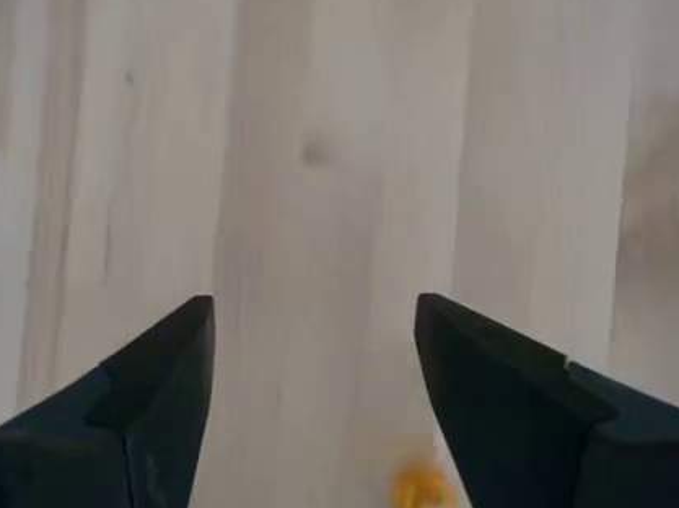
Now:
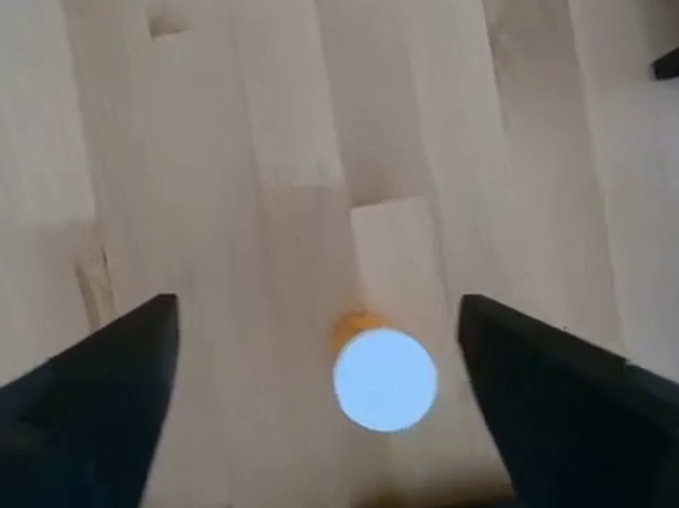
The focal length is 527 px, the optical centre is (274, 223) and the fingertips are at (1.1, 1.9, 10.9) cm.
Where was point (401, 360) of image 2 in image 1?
out of view
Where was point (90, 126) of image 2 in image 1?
[223, 228]
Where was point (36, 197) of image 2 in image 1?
[158, 279]
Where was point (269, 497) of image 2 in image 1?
out of view
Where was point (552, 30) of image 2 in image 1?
out of view
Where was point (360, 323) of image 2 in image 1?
[424, 485]
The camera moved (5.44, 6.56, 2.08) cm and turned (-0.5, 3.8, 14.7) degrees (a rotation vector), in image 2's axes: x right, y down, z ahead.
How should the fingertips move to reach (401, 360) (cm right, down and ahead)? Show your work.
In image 1: out of view, so can't triangulate
Estimated depth ≈ 22.6 cm
Right of the camera = (x − centre x) × depth / focal length = (401 − 274) × 22.6 / 527 = 5.4 cm
Down from the camera = (y − centre y) × depth / focal length = (360 − 223) × 22.6 / 527 = 5.9 cm
Offset = (right, down, depth) − fingertips = (5.4, 5.9, 22.6) − (1.1, 1.9, 10.9) = (4.3, 4.0, 11.7) cm
Would closing now pinch that exact spot? no
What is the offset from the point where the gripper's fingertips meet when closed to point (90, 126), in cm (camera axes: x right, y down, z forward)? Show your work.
In image 1: (223, 228)
Lens distortion: small
Corrected for the turn = (223, 228) rotated by (0.5, -3.8, -14.7) degrees = (190, 241)
Shift in y = 241 − 126 = 115 px
Pixels from centre = 241 − 223 = 18 px
Depth = (focal length × move down − pixels from centre × move ahead) / shift = (527 × 6.56 − 18 × 2.08) / 115 = (3457.12 − 37.44) / 115 = 3419.68 / 115 = 29.7 cm
Right of the camera = (x − centre x) × depth / focal length = (90 − 274) × 29.7 / 527 = -10.4 cm
Down from the camera = (y − centre y) × depth / focal length = (126 − 223) × 29.7 / 527 = -5.5 cm
Offset = (right, down, depth) − fingertips = (-10.4, -5.5, 29.7) − (1.1, 1.9, 10.9) = (-11.5, -7.4, 18.8) cm
Would closing now pinch that exact spot? no
